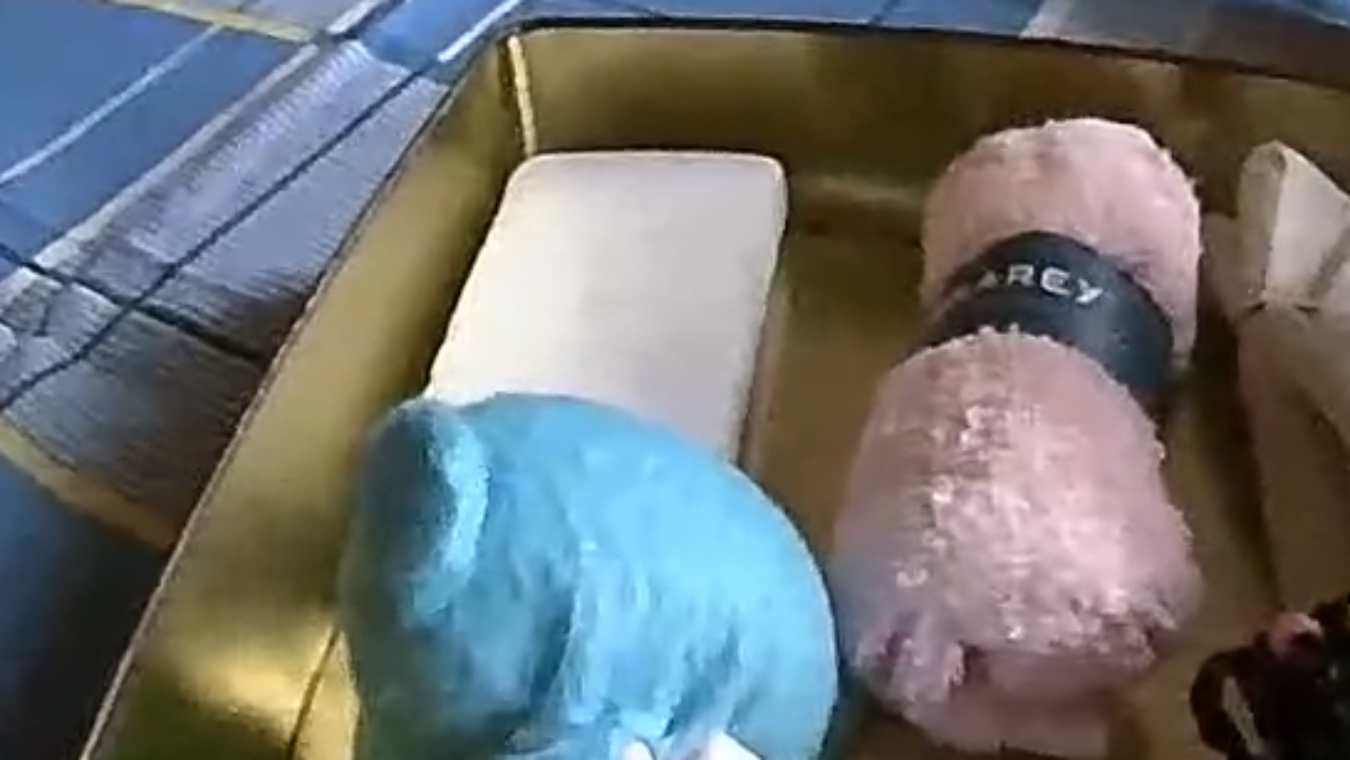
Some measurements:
### is the pink towel at 1016,575 over 3 inches wide
Answer in JSON.
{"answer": false}

